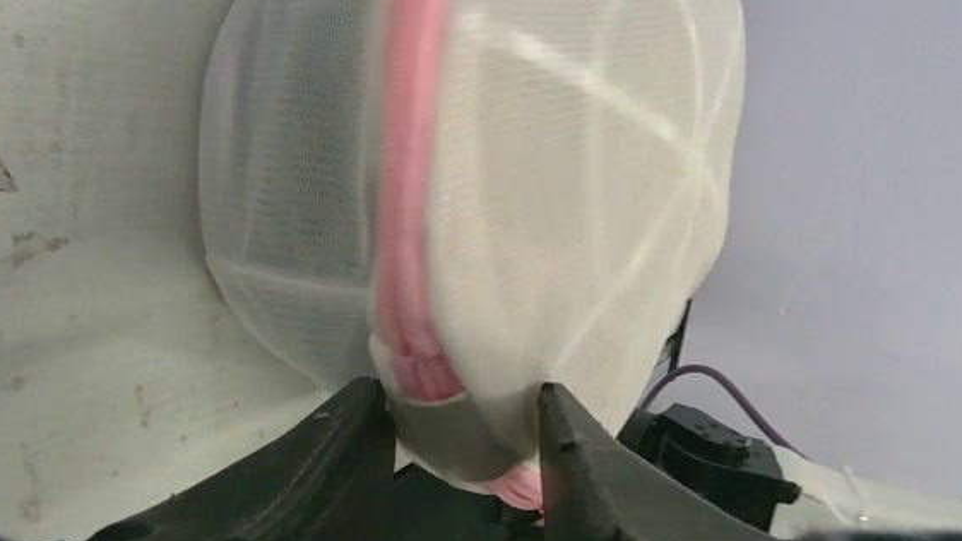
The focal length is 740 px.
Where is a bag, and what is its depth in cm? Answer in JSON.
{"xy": [476, 69], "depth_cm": 12.7}
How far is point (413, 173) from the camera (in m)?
0.12
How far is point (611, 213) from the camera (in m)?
0.16
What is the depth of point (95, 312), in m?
0.19
